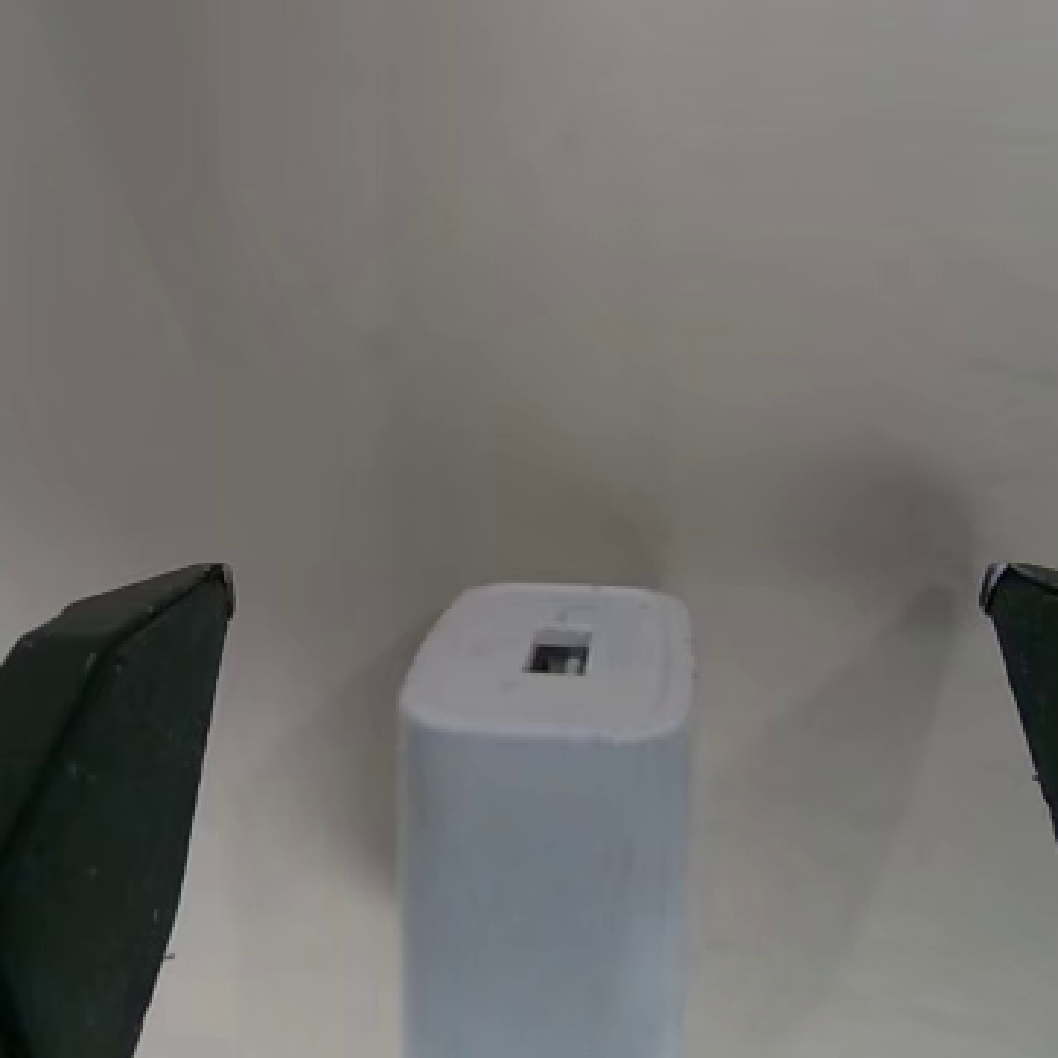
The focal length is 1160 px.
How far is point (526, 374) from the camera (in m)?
0.113
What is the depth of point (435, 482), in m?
0.117
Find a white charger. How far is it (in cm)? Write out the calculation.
Pixel: (543, 703)
Edge pixels: (403, 897), (680, 897)
Size in the image = 680 − 403 = 277 px
Real size ≈ 2.3 cm
Depth = focal length × real size ÷ size in the image = 1160 × 2.3 ÷ 277 = 9.6 cm
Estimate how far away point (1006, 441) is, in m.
0.109
